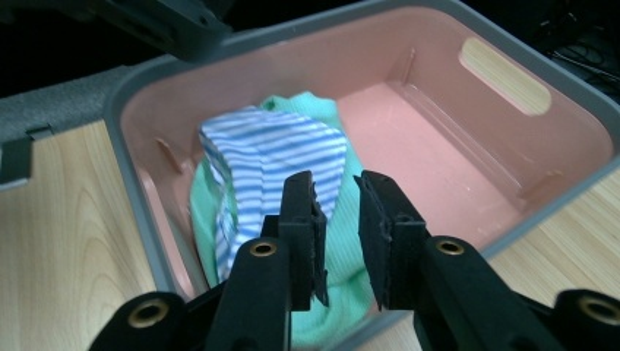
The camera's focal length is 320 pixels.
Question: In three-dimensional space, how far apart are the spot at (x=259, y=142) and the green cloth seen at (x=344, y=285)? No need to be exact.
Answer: 11 cm

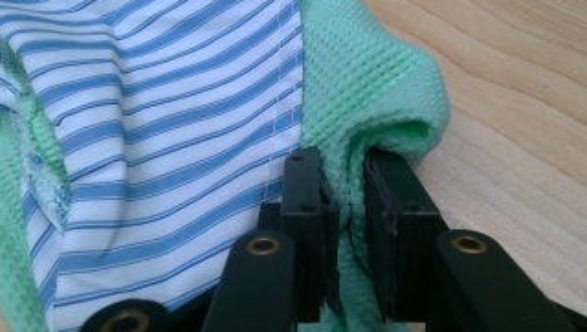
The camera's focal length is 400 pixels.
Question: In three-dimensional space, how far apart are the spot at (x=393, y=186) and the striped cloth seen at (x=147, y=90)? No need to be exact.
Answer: 7 cm

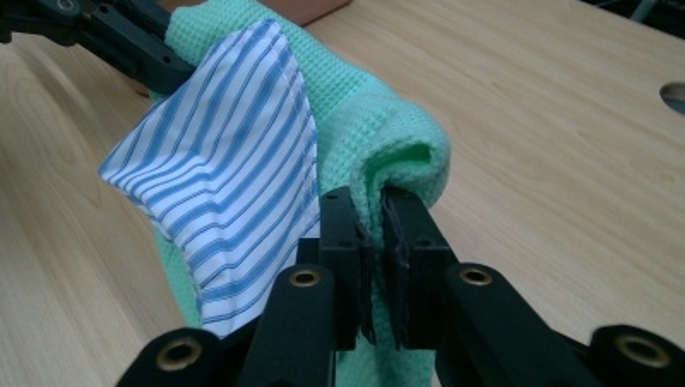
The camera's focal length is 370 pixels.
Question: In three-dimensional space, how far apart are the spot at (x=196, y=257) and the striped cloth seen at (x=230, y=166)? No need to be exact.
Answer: 4 cm

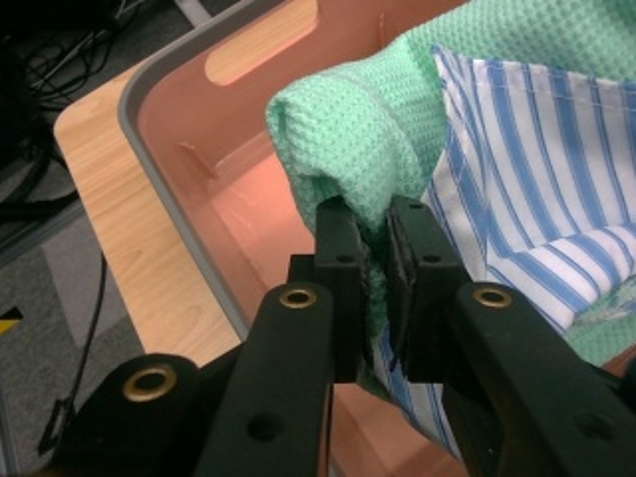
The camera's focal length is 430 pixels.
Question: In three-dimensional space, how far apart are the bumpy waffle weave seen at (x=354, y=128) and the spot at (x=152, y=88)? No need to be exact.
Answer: 19 cm

